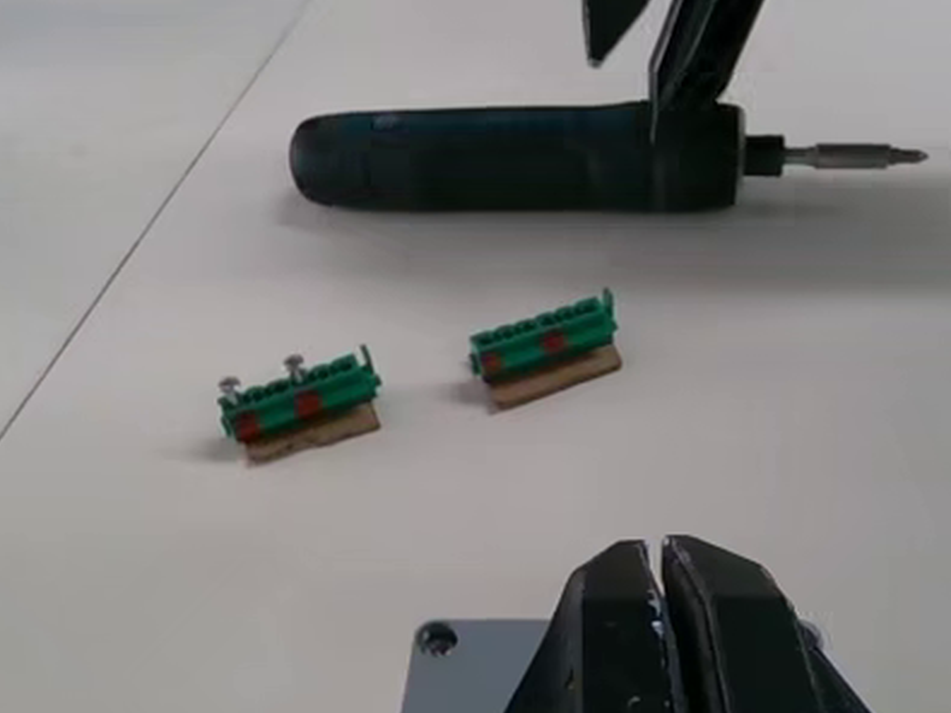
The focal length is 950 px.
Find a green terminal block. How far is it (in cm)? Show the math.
Location: (518, 350)
Edge pixels: (470, 365), (613, 316)
Span in the image = √((613 - 470)² + (365 - 316)²) = 151 px
Physical span ≈ 5.0 cm
Distance from the camera = focal length · physical span / span in the image = 950 · 5.0 / 151 = 31.5 cm
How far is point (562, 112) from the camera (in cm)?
35.5
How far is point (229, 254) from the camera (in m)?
0.370
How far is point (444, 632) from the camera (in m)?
0.187
